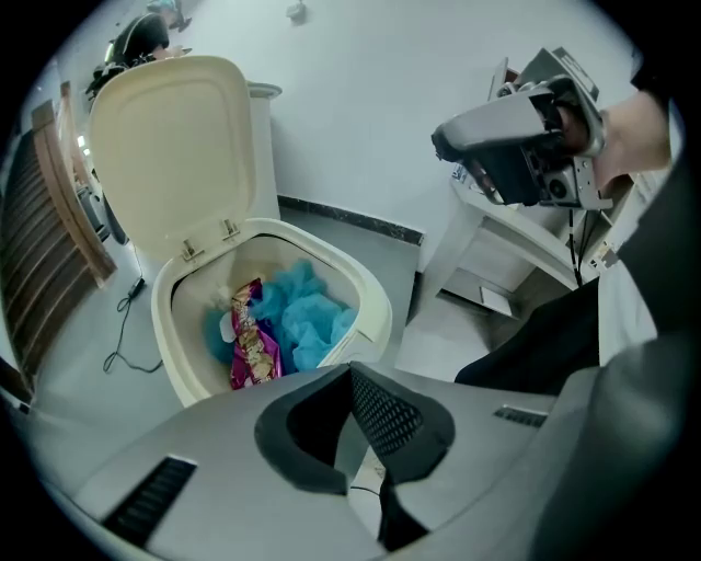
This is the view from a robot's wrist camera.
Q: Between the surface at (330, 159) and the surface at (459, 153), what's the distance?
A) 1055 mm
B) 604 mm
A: A) 1055 mm
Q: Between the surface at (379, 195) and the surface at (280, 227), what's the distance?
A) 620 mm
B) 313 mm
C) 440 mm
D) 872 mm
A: D) 872 mm
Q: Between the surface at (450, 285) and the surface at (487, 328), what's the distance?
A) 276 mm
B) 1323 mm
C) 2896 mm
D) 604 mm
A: D) 604 mm
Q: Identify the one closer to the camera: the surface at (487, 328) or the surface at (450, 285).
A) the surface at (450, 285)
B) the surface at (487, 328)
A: A) the surface at (450, 285)
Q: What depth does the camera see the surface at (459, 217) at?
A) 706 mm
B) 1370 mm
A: A) 706 mm
